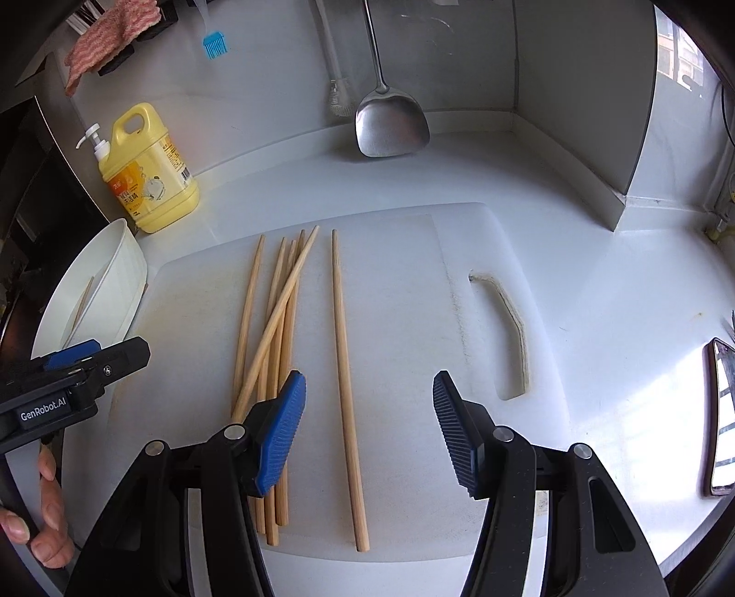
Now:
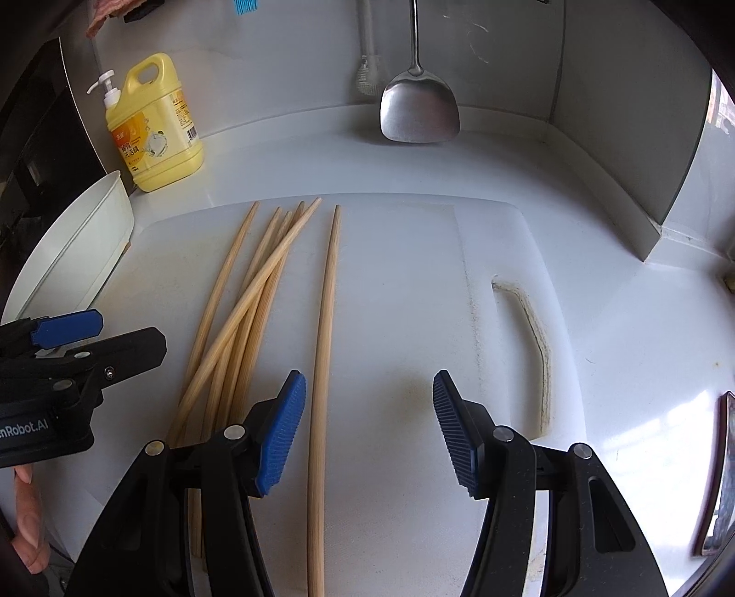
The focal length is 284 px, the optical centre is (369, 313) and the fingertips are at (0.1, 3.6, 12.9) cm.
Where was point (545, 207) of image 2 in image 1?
[514, 198]
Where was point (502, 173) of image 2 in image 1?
[473, 173]
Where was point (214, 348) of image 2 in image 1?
[254, 364]
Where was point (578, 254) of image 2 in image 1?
[547, 236]
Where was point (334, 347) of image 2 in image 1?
[350, 350]
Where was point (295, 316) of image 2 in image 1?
[315, 329]
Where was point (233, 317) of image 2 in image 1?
[265, 336]
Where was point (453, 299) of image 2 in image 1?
[438, 295]
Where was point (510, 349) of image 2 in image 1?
[489, 328]
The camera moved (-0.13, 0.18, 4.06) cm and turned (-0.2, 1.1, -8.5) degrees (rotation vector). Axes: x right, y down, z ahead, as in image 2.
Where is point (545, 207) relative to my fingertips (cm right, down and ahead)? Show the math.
In image 1: (514, 198)
Lens distortion: too large to triangulate
Depth ≈ 22.1 cm
Right of the camera ≈ 17.0 cm
Down from the camera ≈ -10.2 cm
From the fingertips = (right, down, depth) - fingertips = (17.0, -10.2, 22.1) - (0.1, 3.6, 12.9) = (16.9, -13.8, 9.2) cm
Between the fingers? no
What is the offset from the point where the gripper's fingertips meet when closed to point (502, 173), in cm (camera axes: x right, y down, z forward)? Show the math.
In image 1: (473, 173)
Lens distortion: too large to triangulate
Depth ≈ 25.6 cm
Right of the camera ≈ 14.4 cm
Down from the camera ≈ -15.1 cm
From the fingertips = (right, down, depth) - fingertips = (14.4, -15.1, 25.6) - (0.1, 3.6, 12.9) = (14.3, -18.7, 12.7) cm
Between the fingers? no
